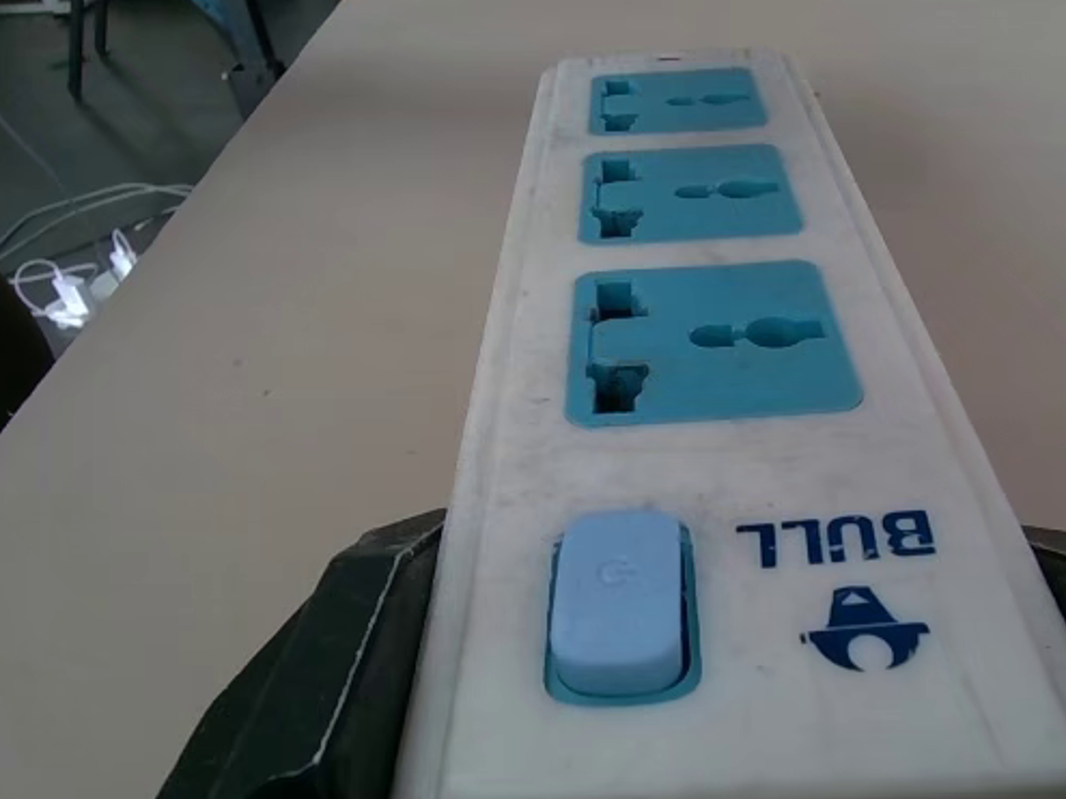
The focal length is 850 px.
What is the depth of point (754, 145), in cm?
14.5
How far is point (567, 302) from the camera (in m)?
0.11
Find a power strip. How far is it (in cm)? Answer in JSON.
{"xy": [750, 651], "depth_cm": 6.8}
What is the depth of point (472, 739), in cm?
6.4
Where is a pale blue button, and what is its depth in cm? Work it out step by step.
Position in the image: (614, 604)
Opposite edges: (554, 603), (681, 603)
Size in the image = 681 - 554 = 127 px
Actual size ≈ 1.0 cm
Distance = focal length × actual size / size in the image = 850 × 1.0 / 127 = 6.7 cm
